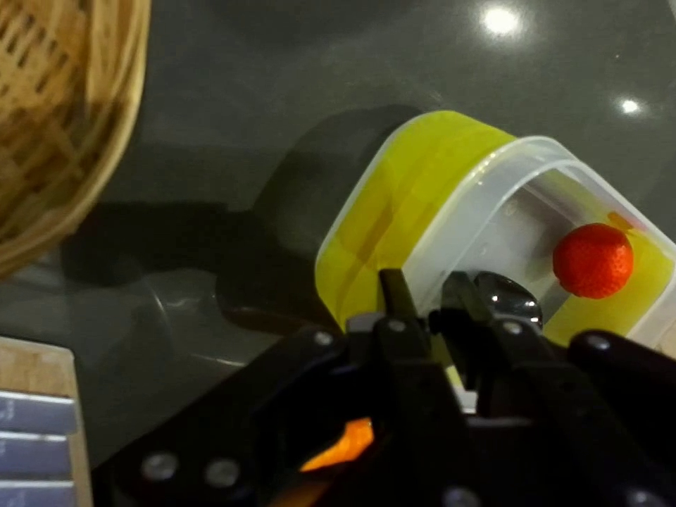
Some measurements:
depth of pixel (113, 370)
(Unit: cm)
Approx. 23.3 centimeters.

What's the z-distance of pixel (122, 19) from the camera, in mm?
Approx. 103 millimeters.

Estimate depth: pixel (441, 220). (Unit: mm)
Approx. 163 millimeters.

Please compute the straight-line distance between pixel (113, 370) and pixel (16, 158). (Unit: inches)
Approx. 5.6 inches.

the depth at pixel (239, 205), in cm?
Approx. 21.4 centimeters.

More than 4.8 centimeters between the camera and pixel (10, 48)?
Yes.

